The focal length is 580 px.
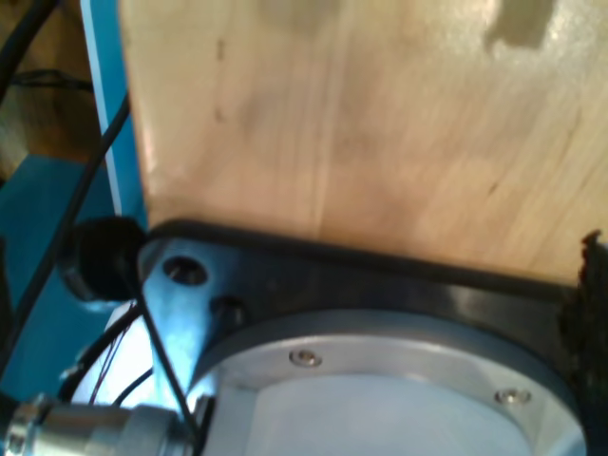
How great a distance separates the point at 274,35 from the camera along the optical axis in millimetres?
99

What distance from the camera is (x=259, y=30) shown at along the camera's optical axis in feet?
0.326

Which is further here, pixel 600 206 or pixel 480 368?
pixel 480 368

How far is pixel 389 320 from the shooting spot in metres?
0.138

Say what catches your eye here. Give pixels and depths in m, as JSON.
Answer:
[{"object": "wooden tabletop", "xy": [360, 123], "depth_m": 0.109}]

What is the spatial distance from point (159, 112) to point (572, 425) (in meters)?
0.132

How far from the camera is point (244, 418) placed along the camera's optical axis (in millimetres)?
152

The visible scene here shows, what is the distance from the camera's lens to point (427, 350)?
0.140m

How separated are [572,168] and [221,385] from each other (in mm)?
104

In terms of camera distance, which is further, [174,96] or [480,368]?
[480,368]

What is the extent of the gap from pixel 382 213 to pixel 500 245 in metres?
0.027

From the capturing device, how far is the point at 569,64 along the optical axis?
0.095m

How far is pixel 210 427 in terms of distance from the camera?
0.152 m

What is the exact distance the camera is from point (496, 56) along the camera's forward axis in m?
0.096

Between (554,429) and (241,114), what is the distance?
12.1cm

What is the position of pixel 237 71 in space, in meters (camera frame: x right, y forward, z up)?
(-0.012, 0.105, 0.029)

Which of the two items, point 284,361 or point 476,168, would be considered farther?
point 284,361

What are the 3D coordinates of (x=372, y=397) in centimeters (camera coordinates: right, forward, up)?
(1.7, 14.1, -4.0)
